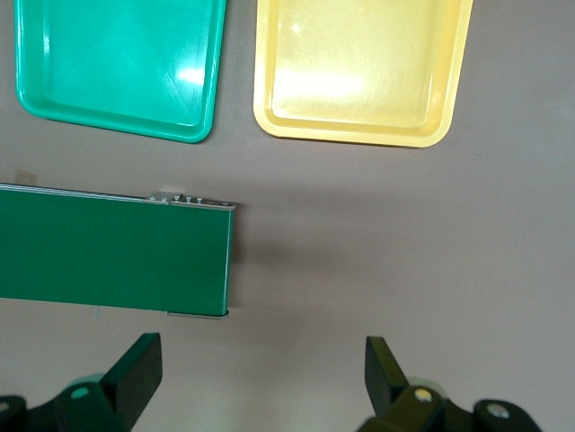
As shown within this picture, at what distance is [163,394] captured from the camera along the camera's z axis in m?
0.591

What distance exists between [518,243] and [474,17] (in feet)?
1.098

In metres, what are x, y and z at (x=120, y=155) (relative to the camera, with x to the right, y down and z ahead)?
(-0.240, -0.088, 0.491)

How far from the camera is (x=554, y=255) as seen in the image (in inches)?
21.35

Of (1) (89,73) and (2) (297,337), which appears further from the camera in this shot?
(2) (297,337)

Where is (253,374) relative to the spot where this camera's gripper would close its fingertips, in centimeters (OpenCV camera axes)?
(-5.0, 20.5, 42.0)

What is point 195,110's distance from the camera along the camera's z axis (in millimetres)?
478

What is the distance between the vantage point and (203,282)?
0.469m

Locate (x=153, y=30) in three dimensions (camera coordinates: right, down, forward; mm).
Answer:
(-179, -246, 452)

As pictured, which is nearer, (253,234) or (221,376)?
(253,234)

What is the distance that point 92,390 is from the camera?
10.8 centimetres

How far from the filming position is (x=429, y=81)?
1.559 ft

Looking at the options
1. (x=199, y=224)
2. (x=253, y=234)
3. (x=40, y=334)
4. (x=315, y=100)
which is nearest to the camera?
(x=199, y=224)

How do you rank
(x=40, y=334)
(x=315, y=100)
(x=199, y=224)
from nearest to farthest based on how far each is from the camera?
(x=199, y=224)
(x=315, y=100)
(x=40, y=334)

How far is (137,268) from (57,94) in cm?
26.2

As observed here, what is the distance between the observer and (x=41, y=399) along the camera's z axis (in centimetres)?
58.9

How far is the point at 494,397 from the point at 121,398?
2.271 ft

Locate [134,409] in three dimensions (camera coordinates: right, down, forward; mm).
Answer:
(-56, 69, 123)

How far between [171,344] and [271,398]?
0.643ft

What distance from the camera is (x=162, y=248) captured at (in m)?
0.455

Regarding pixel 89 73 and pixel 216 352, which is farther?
pixel 216 352

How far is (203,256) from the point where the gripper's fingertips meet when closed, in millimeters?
314

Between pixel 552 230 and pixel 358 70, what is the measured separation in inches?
15.21

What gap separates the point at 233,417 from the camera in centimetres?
60.5

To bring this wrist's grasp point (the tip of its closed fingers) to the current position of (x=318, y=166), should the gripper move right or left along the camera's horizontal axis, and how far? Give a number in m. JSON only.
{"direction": "right", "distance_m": 0.052}

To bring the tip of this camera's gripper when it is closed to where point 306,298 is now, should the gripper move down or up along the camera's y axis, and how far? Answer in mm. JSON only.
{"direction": "down", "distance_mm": 68}

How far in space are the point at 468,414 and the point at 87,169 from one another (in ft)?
1.759
